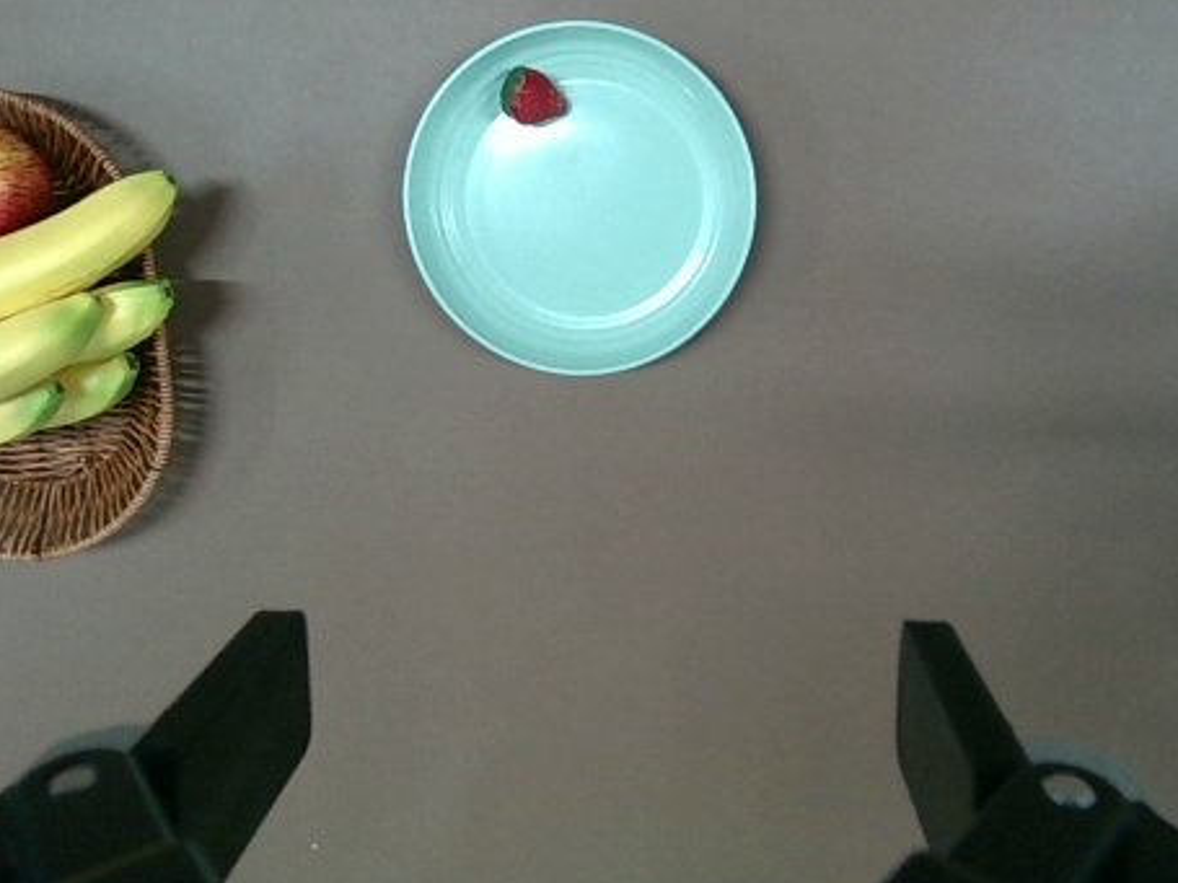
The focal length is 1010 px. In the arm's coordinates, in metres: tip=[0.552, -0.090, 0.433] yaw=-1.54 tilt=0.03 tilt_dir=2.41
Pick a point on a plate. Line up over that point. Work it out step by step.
Plate: pixel (583, 242)
Going straight down, the gripper lands at: (666, 327)
Error right in the picture ≈ -0.047 m
Error up in the picture ≈ 0.049 m
Picture right, in the arm's axes = (cos(yaw), sin(yaw)) = (cos(-1.54), sin(-1.54)) = (0.031, -1.000)
Picture up, in the arm's axes = (-sin(yaw), cos(yaw)) = (1.000, 0.031)
Move = error right × picture right + error up × picture up = -0.047 × (0.031, -1.000) + 0.049 × (1.000, 0.031) = (0.048, 0.049) m
Target = tip + move = (0.552, -0.090) + (0.048, 0.049) = (0.600, -0.041) m
Length of the move = √(0.048² + 0.049²) = 0.069 m
Lined up before the move (within 0.02 m)? 0.069 ≥ 0.02, so no
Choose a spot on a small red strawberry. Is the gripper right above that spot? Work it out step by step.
Small red strawberry: pixel (532, 99)
Going straight down, the gripper lands at: (666, 327)
Error right in the picture ≈ -0.071 m
Error up in the picture ≈ 0.129 m
Picture right, in the arm's axes = (cos(yaw), sin(yaw)) = (cos(-1.54), sin(-1.54)) = (0.031, -1.000)
Picture up, in the arm's axes = (-sin(yaw), cos(yaw)) = (1.000, 0.031)
Move = error right × picture right + error up × picture up = -0.071 × (0.031, -1.000) + 0.129 × (1.000, 0.031) = (0.127, 0.075) m
Target = tip + move = (0.552, -0.090) + (0.127, 0.075) = (0.679, -0.015) m
Length of the move = √(0.127² + 0.075²) = 0.147 m
Lined up (within 0.02 m)? 0.147 ≥ 0.02, so no
